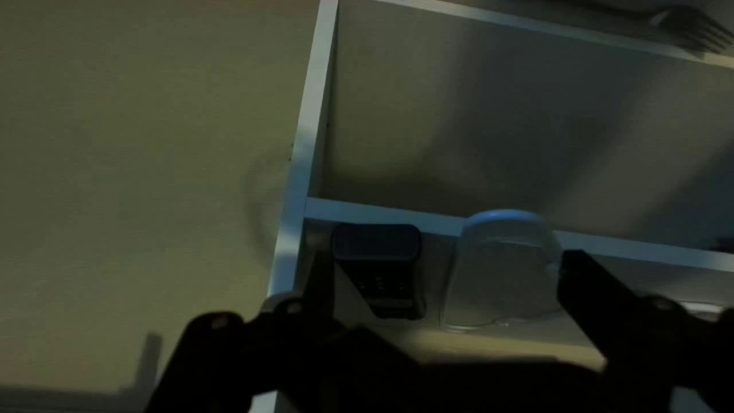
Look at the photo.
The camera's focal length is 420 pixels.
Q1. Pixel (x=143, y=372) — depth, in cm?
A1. 55.2

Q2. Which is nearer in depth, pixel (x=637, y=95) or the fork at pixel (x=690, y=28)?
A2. fork at pixel (x=690, y=28)

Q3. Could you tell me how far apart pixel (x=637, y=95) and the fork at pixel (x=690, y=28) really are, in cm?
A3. 7.2

